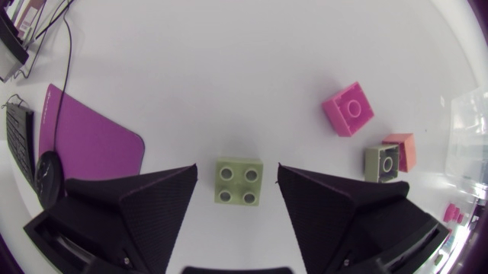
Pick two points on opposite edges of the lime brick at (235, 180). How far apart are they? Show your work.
Real size ≈ 3.1 cm
Edge pixels: (216, 179), (262, 183)
Size in the image = √((262 − 216)² + (183 − 179)²) = 46 px
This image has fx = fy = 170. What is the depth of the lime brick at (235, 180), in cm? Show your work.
Depth = focal length × real size / size in the image = 170 × 3.1 / 46 = 11.5 cm
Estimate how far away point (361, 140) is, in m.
0.126
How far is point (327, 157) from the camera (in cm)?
12.8
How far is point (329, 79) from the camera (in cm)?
13.1
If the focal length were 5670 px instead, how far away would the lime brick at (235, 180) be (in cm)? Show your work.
Depth = focal length × real size / size in the image = 5670 × 3.1 / 46 = 382.1 cm
